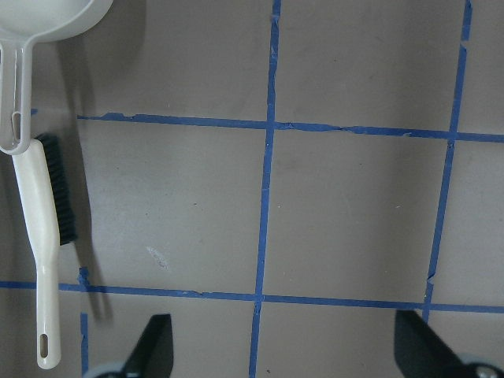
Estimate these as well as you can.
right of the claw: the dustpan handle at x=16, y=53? No.
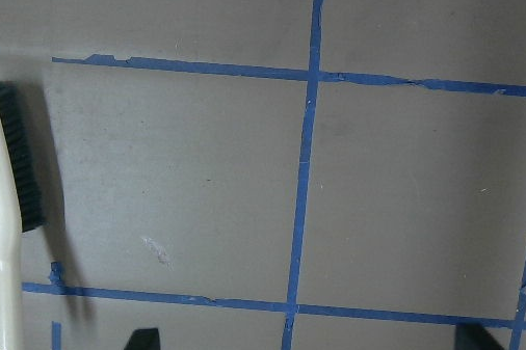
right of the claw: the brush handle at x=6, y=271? No.
